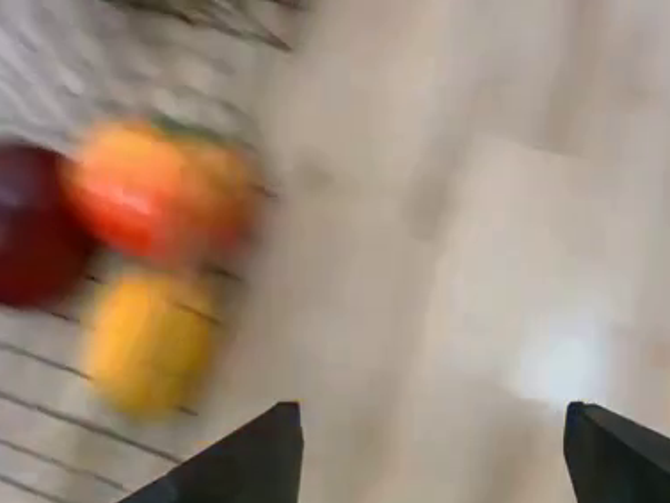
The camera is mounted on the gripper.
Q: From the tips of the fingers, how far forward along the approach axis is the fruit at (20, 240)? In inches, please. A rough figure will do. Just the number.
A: 6
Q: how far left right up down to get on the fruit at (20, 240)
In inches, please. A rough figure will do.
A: 7 left / 0 up
